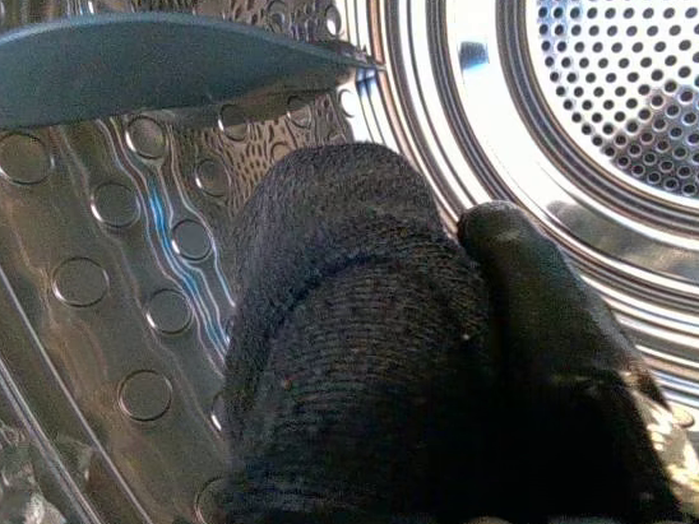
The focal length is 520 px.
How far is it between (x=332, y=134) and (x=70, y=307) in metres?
0.287

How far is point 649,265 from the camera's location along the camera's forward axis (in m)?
0.428

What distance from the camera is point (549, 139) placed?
0.469 m

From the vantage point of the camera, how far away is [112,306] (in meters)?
0.250

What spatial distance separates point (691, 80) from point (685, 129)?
3.9 cm

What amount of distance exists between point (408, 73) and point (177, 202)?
0.853 feet

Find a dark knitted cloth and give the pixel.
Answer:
(342, 349)

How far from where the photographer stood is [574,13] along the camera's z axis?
1.408 feet

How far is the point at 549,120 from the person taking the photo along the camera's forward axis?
18.33 inches

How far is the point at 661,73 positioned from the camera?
1.355ft

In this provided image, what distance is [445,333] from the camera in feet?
0.209

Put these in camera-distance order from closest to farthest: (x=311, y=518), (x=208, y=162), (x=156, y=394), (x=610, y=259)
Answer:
(x=311, y=518) → (x=156, y=394) → (x=208, y=162) → (x=610, y=259)

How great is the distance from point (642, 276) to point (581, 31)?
0.715 feet

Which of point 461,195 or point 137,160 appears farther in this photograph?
point 461,195

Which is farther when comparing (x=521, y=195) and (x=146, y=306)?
(x=521, y=195)

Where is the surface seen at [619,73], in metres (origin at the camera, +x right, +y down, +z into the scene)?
(0.232, -0.162, 0.427)

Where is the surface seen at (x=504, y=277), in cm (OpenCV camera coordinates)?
(2.0, 0.2, 6.6)

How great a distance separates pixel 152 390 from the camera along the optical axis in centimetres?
24.5
